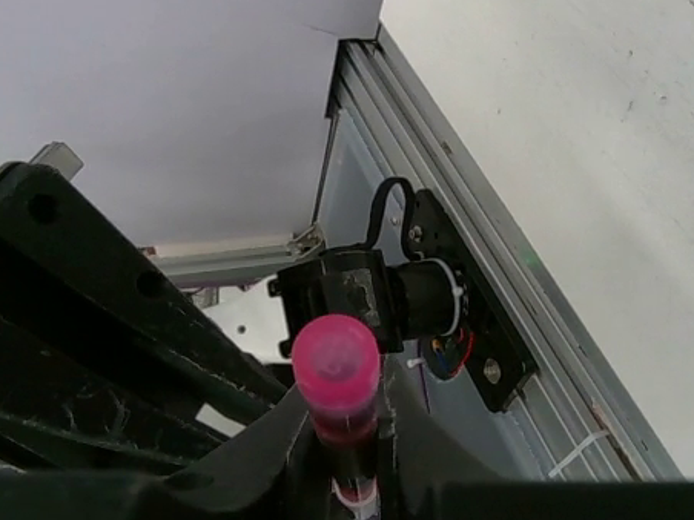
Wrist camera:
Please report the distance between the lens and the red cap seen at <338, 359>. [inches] The depth of the red cap seen at <338, 359> is 3.2 inches.
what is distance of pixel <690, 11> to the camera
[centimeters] Pixel <690, 11> lies at roughly 28.3 centimeters from the camera.
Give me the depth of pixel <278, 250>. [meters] The distance from the camera to pixel <278, 250> is 0.836 meters.
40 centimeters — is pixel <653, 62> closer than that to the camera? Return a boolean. true
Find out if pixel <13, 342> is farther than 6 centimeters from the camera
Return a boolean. true
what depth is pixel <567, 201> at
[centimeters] From the lens, pixel <567, 201> is about 37.3 centimeters away.
